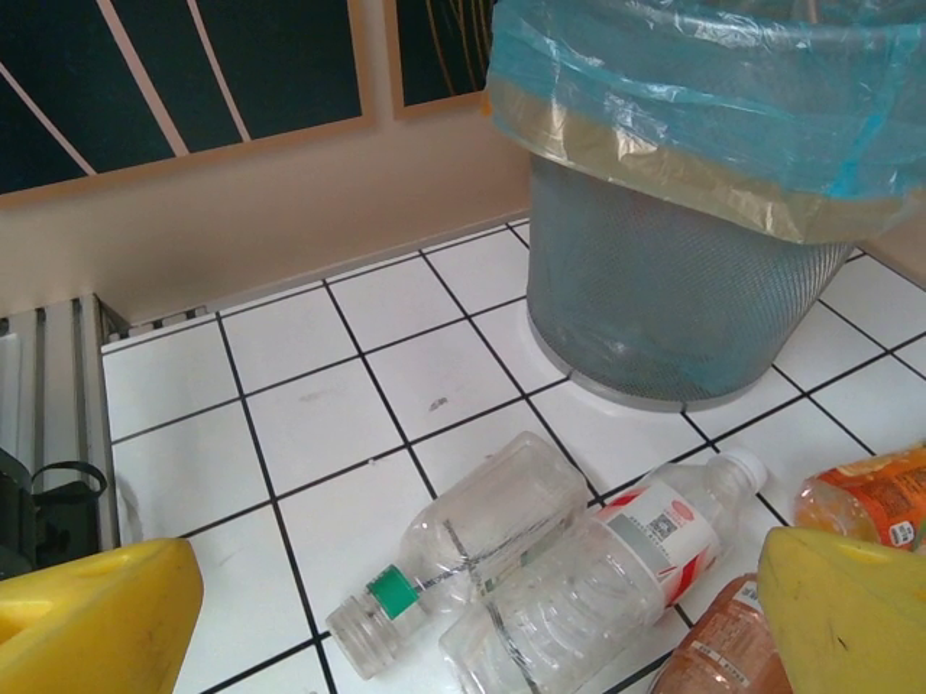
Query: If the orange bottle near x=868, y=499 is tapped gently on its right side as the camera sees it, so it shifts a bit, are the white-capped bottle near x=615, y=571 and the orange bottle near x=868, y=499 further apart or closer together afterwards?
Result: closer together
Query: With only leftward moves allowed in the camera's view, which of the white-capped bottle near x=615, y=571 or the orange bottle near x=868, y=499 should be moved to close the gap between them?
Result: the orange bottle
